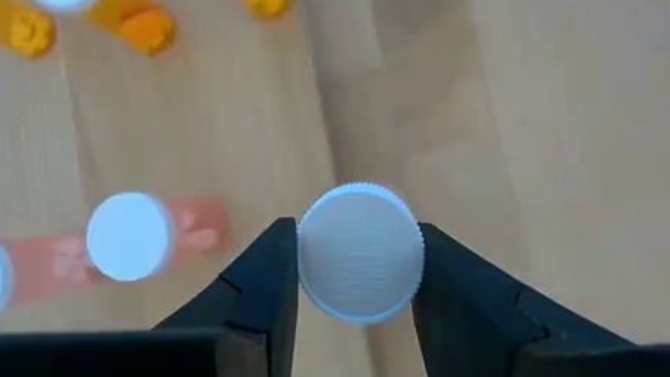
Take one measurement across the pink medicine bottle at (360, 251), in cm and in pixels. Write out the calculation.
Actual span ≈ 2.9 cm
Endpoints: (360, 183), (360, 323)
Span in pixels = 323 − 183 = 140 px
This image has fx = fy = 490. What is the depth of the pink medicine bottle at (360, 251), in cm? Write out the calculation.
Depth = focal length × actual span ÷ span in pixels = 490 × 2.9 ÷ 140 = 10.2 cm
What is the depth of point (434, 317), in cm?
8.4
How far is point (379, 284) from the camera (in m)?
0.099
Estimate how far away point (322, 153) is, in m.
0.203
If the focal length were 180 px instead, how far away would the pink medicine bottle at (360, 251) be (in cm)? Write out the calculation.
Depth = focal length × actual span ÷ span in pixels = 180 × 2.9 ÷ 140 = 3.7 cm
